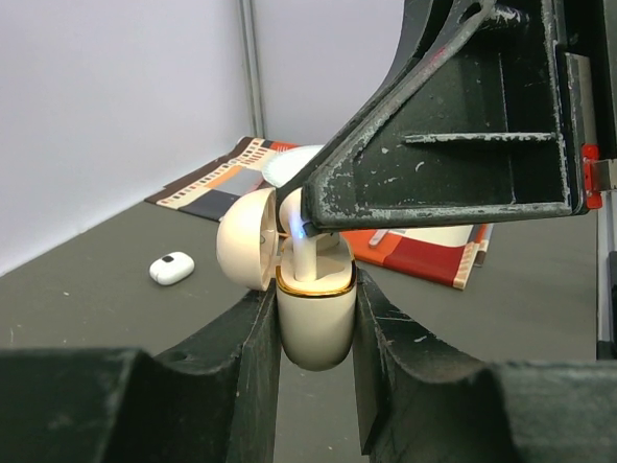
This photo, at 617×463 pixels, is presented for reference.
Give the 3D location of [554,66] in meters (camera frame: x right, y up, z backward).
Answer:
(0.074, 0.050, -0.120)

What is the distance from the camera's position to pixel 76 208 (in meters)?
0.666

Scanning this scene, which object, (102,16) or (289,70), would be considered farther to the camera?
(289,70)

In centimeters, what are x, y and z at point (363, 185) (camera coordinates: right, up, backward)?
(1.5, 1.2, -10.8)

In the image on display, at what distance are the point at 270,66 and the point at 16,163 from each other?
1.798ft

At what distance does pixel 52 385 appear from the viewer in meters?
0.033

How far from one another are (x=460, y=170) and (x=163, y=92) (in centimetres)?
74.6

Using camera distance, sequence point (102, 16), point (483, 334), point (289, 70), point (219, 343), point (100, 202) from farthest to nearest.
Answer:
point (289, 70)
point (100, 202)
point (102, 16)
point (483, 334)
point (219, 343)

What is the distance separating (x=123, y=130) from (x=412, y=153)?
703 mm

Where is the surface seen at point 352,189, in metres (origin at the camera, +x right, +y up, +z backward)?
(0.011, 0.011, -0.105)

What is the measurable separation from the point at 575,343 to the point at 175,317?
44.1 cm

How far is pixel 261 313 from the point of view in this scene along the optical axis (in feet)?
0.337

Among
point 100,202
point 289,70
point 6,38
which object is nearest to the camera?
point 6,38

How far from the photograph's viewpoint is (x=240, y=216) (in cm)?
10.8

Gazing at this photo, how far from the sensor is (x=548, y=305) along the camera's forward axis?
47.0 cm

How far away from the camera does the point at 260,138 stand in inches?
39.65

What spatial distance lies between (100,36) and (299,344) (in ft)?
2.282

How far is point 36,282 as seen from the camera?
548mm

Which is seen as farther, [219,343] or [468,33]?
[468,33]

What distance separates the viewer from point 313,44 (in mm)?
835

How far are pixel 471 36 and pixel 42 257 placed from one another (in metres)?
0.657

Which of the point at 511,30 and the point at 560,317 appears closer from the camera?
the point at 511,30

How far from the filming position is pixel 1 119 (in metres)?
0.545
